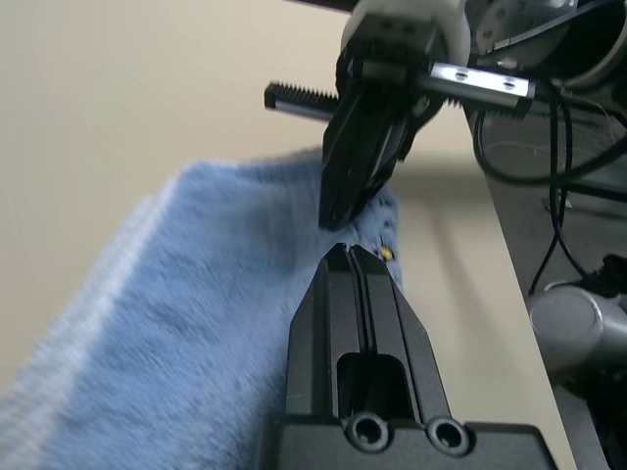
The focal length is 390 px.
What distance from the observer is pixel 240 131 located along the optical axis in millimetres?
297

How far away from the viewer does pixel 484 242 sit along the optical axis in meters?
0.26

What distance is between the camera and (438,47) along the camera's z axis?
0.20 meters

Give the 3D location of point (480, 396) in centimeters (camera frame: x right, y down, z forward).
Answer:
(7.8, 7.4, 18.0)

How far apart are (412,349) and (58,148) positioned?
0.868 feet

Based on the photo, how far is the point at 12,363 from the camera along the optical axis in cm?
15.6

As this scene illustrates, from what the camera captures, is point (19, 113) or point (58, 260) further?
point (19, 113)

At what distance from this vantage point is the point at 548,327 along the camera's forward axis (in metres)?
0.40

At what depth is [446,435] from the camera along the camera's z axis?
6.3 cm

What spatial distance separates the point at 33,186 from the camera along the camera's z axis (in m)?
0.23

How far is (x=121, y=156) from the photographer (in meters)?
0.26

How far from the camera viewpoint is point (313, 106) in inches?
8.67

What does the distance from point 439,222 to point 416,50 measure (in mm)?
122

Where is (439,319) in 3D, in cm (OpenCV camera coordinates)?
(6.8, 4.5, 20.9)

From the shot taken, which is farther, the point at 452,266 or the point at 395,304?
the point at 452,266

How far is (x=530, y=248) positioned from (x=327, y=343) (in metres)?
1.47

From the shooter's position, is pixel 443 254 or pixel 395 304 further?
pixel 443 254

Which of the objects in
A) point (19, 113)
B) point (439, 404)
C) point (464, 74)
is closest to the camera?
point (439, 404)

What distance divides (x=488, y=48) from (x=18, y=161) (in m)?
0.31

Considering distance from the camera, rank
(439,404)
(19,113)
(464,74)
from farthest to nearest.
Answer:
1. (19,113)
2. (464,74)
3. (439,404)

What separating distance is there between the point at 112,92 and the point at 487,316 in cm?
31.4

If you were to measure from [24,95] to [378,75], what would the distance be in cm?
26.2

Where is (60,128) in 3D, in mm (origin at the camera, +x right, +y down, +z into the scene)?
(-175, -75, 264)
